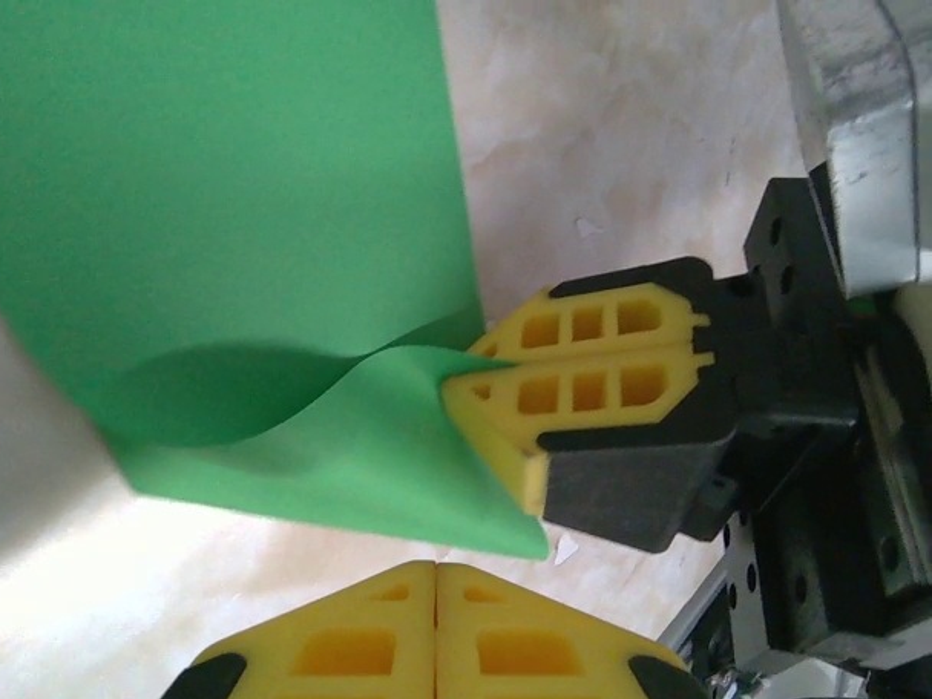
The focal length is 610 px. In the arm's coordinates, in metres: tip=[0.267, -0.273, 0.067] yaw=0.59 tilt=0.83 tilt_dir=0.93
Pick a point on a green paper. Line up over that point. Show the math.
Green paper: pixel (207, 206)
Where the gripper would land: (272, 502)
Offset right in the image ≈ -0.008 m
Offset up in the image ≈ 0.060 m
Image right, in the arm's axes = (cos(yaw), sin(yaw)) = (cos(0.59), sin(0.59)) = (0.831, 0.556)
Image up, in the arm's axes = (-sin(yaw), cos(yaw)) = (-0.556, 0.831)
Move = offset right × image right + offset up × image up = -0.008 × (0.831, 0.556) + 0.060 × (-0.556, 0.831) = (-0.040, 0.045) m
New position = tip + move = (0.267, -0.273) + (-0.040, 0.045) = (0.227, -0.228) m
Distance to move = √((-0.040)² + 0.045²) = 0.060 m
Lined up already (within 0.02 m)? 0.060 ≥ 0.02, so no
